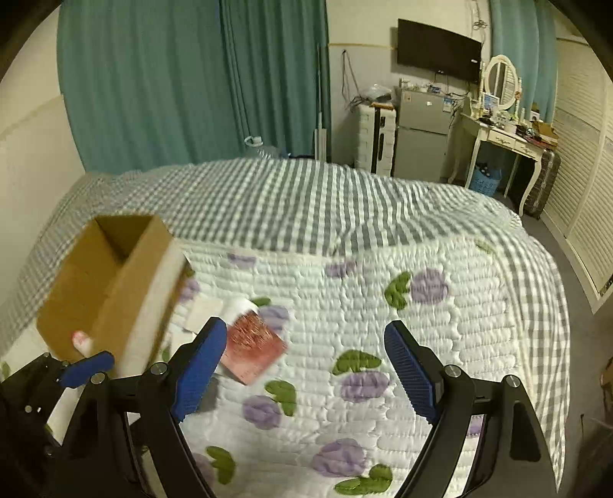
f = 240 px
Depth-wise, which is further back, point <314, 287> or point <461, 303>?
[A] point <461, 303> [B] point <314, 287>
[B] point <314, 287>
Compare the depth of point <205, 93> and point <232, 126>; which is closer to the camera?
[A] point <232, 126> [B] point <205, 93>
[B] point <205, 93>
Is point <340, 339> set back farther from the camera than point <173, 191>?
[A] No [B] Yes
[A] No
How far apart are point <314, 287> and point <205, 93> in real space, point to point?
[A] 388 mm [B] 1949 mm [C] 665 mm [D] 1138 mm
[B] 1949 mm
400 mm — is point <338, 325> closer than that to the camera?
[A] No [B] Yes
[B] Yes
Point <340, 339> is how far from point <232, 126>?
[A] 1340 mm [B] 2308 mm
[B] 2308 mm
